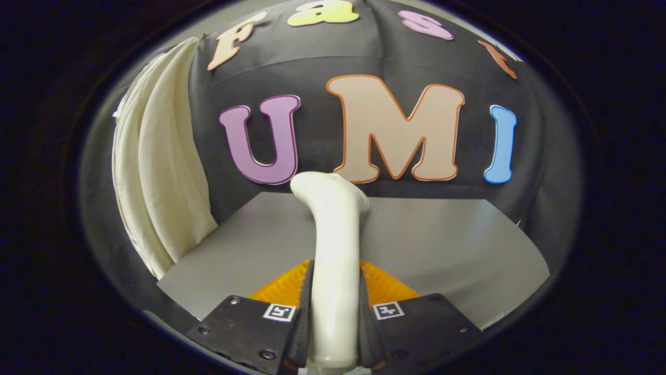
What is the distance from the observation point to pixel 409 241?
0.193 meters

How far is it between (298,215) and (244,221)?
94mm

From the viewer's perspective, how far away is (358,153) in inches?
16.50

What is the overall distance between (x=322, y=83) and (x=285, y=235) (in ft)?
1.322

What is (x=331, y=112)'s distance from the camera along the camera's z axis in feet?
1.237

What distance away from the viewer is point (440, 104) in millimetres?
323

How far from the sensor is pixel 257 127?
0.417m

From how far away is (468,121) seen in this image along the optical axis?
327 millimetres

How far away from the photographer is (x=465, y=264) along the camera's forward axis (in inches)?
5.36

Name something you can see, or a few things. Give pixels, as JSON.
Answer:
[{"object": "garment steamer", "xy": [335, 250]}, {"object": "cream garment", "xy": [156, 166]}]

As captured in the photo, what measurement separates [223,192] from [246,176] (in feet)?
0.521

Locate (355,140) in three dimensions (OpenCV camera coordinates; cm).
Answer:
(4.6, -15.4, 40.3)

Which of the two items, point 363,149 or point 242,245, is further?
point 363,149

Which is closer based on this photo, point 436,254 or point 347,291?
point 347,291

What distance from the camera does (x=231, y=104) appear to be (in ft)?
1.246

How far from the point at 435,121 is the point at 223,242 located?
536mm

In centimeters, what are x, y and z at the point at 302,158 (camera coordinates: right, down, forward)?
(-9.3, -11.2, 45.0)

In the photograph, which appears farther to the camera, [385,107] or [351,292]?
[385,107]
